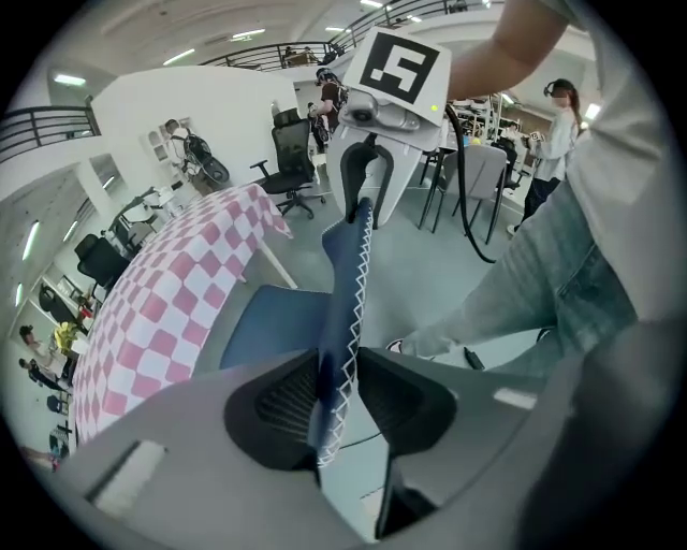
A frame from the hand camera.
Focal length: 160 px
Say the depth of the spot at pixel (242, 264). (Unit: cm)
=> 60 centimeters from the camera.
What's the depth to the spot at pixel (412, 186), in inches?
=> It's 77 inches away.
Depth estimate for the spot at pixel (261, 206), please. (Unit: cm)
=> It's about 67 centimeters away.
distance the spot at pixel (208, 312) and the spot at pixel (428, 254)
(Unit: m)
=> 1.39 meters or so.
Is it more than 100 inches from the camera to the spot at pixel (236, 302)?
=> no
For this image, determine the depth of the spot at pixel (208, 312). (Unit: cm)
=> 44 centimeters or so.
